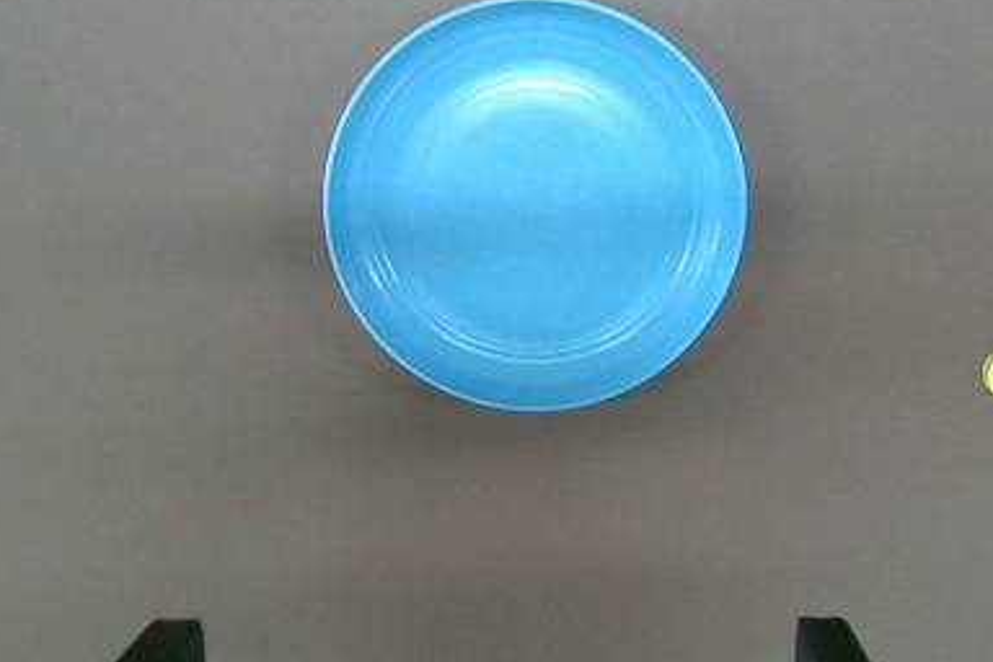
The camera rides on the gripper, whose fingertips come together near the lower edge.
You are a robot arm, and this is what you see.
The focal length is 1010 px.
[request] In this image, is the blue plate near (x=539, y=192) less than 600 mm from the tips of the fingers?
[reply] yes
